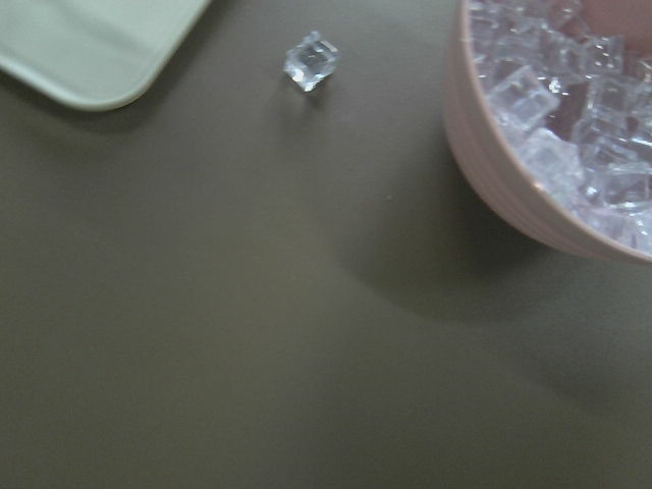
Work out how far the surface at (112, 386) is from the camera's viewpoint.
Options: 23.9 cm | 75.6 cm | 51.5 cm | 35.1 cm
23.9 cm
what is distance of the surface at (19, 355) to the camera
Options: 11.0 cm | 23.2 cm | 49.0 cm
23.2 cm
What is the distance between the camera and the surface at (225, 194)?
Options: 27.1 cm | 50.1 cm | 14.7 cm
27.1 cm
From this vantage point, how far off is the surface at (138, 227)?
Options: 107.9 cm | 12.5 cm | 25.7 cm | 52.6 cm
25.7 cm
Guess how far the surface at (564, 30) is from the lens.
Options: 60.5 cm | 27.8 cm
27.8 cm
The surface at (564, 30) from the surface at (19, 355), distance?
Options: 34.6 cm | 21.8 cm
34.6 cm
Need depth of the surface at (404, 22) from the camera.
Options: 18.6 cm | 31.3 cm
31.3 cm
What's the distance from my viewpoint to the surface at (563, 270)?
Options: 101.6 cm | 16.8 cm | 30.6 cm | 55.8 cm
30.6 cm
